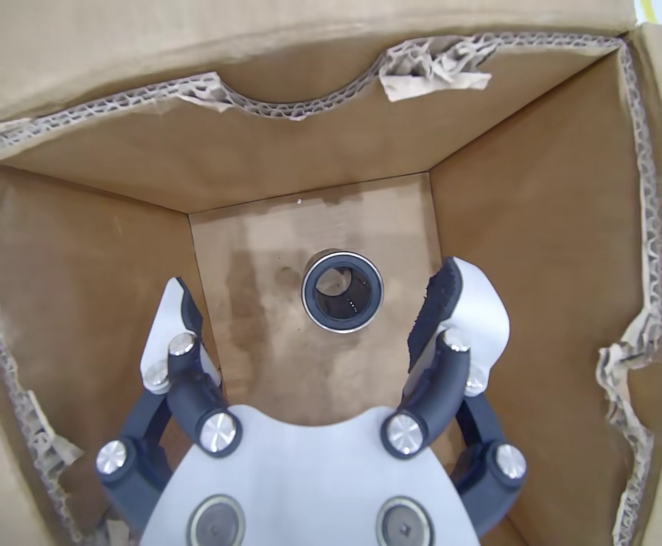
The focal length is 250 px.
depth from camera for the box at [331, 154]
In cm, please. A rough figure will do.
13
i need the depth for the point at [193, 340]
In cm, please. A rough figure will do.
8
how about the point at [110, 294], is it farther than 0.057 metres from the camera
yes
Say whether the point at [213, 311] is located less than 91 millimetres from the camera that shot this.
no
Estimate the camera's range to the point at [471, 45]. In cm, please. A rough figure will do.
7
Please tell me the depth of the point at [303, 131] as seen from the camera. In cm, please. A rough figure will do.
10
